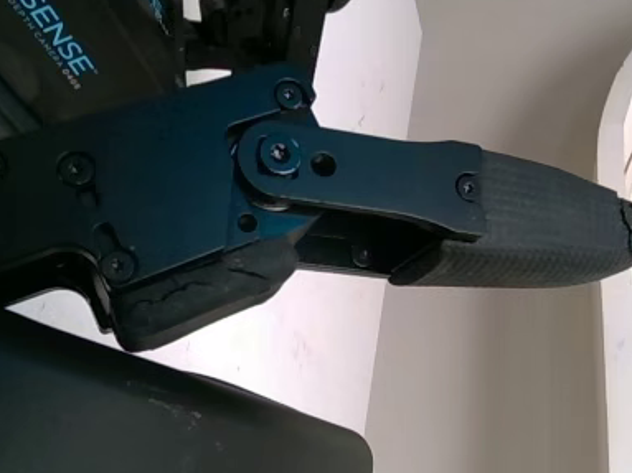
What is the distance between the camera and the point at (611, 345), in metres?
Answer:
0.572
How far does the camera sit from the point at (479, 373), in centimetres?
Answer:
70.1
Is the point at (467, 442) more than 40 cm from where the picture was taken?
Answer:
Yes
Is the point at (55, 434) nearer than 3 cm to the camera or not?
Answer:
No
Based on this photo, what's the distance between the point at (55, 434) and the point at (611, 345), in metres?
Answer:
0.593
